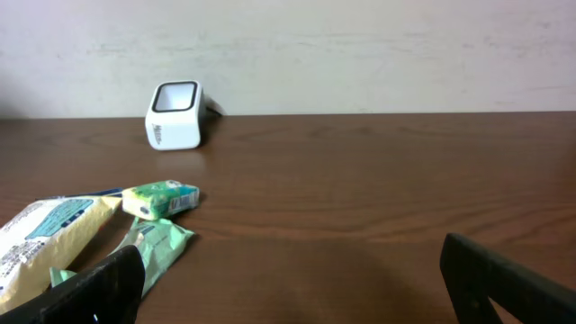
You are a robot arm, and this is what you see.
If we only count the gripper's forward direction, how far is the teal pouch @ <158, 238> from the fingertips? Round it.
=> About 16 centimetres.
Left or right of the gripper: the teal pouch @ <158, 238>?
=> Left.
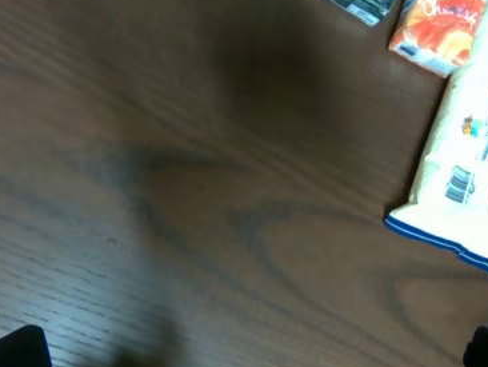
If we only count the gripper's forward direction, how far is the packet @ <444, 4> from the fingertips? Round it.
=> About 26 centimetres.
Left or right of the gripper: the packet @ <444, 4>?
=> Right.
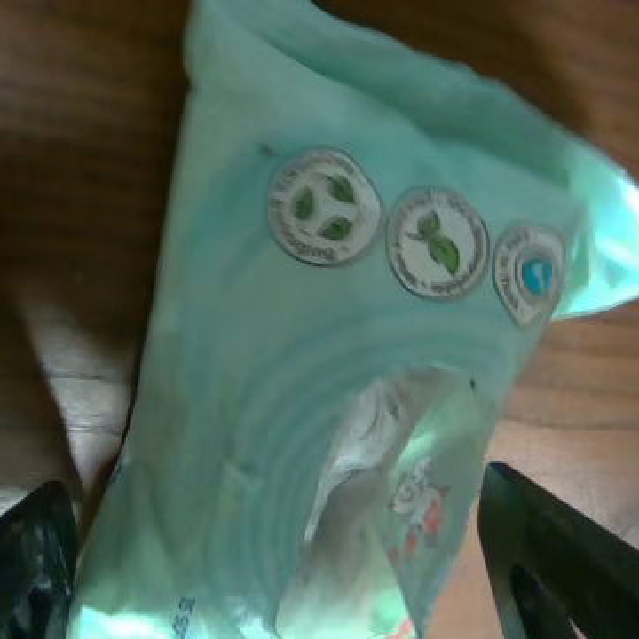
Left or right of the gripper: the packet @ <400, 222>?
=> Right.
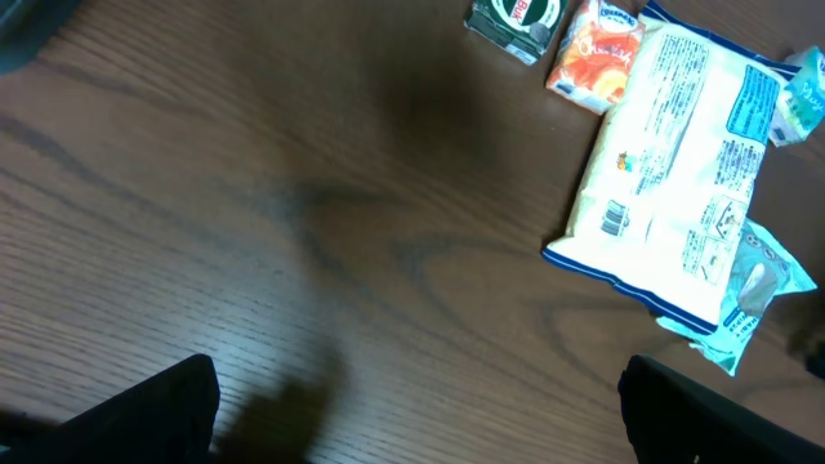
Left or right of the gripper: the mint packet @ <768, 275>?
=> Right.
